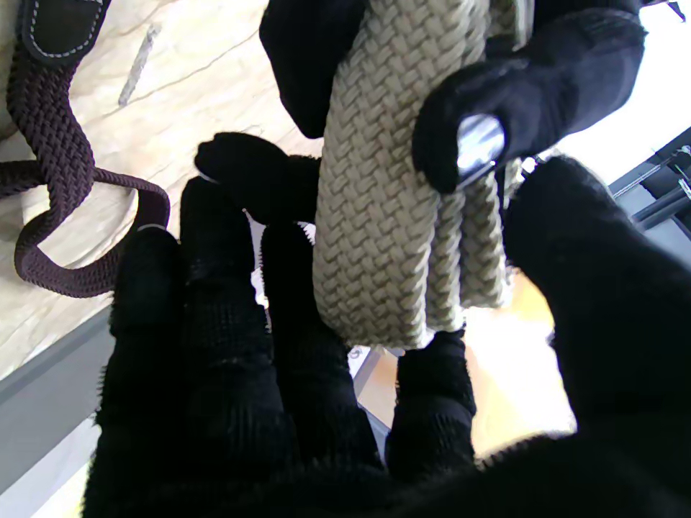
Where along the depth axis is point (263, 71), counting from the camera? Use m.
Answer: The camera is 0.335 metres from point (263, 71).
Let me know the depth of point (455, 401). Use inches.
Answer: About 4.8 inches.
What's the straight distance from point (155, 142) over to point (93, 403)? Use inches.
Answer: Somewhere around 10.7 inches.
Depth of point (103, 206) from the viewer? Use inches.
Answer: Approximately 11.1 inches.
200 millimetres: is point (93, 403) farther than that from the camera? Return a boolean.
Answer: True
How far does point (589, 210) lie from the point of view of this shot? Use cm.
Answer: About 7.5 centimetres from the camera.
